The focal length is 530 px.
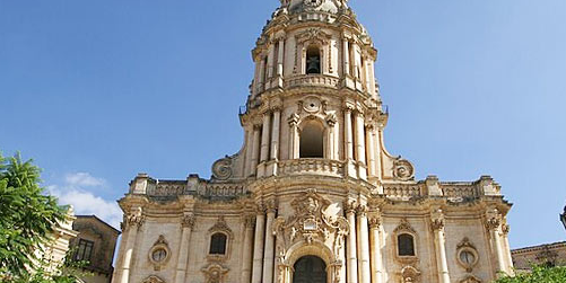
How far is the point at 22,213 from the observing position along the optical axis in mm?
18693

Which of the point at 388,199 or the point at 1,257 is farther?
the point at 388,199

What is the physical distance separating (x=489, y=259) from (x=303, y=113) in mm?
12943

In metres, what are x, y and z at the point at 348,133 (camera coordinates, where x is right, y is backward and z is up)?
(3.78, -30.39, 0.46)

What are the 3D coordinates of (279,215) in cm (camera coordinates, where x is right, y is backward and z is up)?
(-16, -2729, -381)

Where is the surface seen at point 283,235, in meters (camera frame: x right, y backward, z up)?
(0.01, -26.72, -4.69)

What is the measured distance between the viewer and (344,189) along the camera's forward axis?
27.9 meters

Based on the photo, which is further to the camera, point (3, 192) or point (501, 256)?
point (501, 256)

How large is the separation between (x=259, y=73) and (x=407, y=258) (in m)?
15.7

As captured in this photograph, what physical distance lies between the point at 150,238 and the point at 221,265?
14.0 ft

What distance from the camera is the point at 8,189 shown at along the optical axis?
1762cm

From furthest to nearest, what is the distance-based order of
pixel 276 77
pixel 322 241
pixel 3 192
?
pixel 276 77
pixel 322 241
pixel 3 192

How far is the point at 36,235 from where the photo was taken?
1992cm

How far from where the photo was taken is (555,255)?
46697 mm

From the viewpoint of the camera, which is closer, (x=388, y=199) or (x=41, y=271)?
(x=41, y=271)

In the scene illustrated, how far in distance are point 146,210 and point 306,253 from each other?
9427 mm

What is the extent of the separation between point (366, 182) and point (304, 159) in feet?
11.8

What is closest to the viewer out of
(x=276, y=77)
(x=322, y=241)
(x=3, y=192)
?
(x=3, y=192)

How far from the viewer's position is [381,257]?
27998mm

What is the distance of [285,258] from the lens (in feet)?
84.9

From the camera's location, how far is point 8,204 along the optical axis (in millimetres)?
17936

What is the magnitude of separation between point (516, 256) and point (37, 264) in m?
41.7

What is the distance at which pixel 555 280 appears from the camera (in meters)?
20.1
